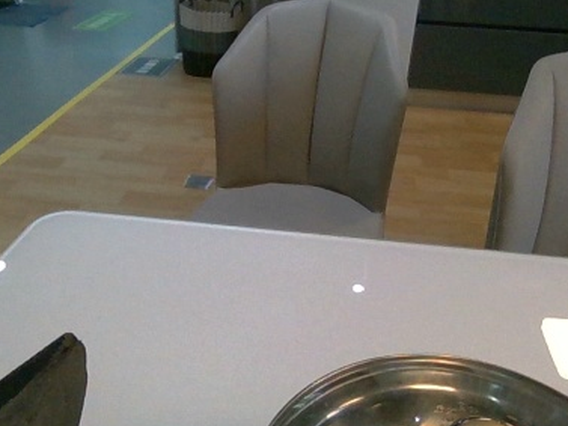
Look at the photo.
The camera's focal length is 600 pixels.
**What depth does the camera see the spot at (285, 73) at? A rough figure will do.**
56 in

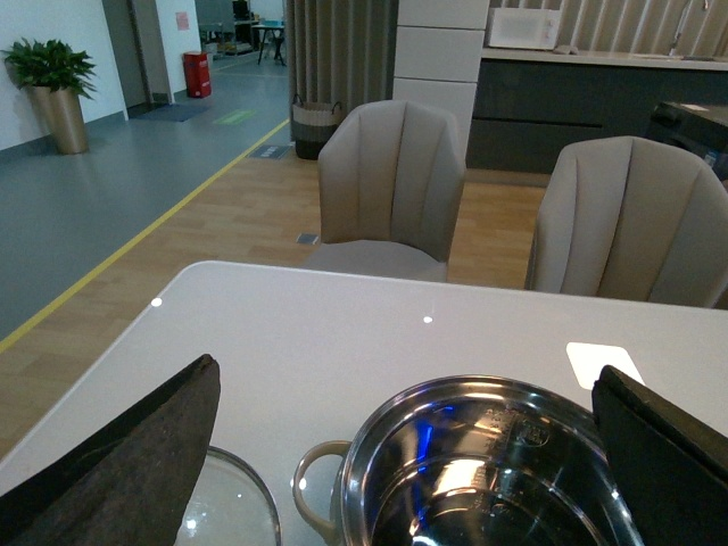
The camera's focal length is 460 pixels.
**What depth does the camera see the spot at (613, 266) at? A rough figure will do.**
47 in

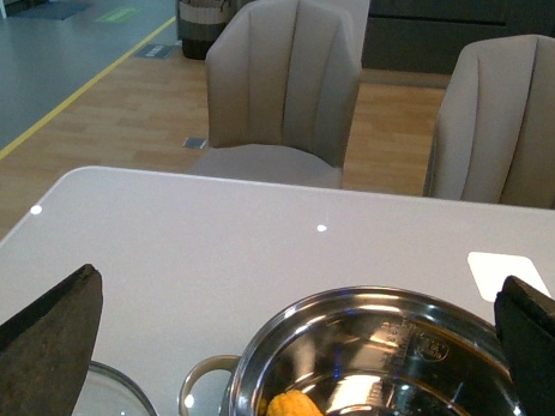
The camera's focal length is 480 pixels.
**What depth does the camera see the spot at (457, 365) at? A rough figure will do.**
15 in

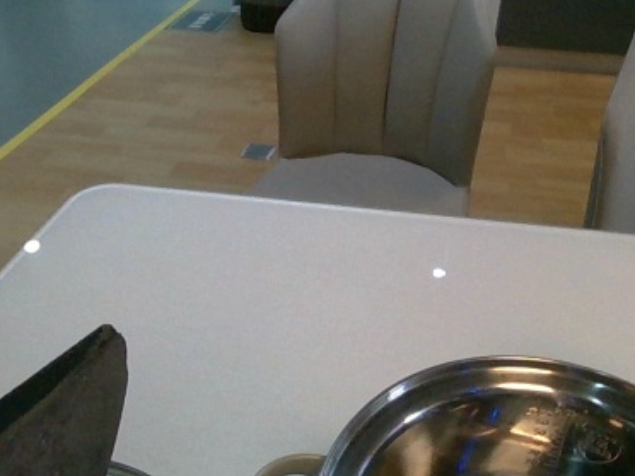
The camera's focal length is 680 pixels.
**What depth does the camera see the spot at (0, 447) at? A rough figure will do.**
3 in

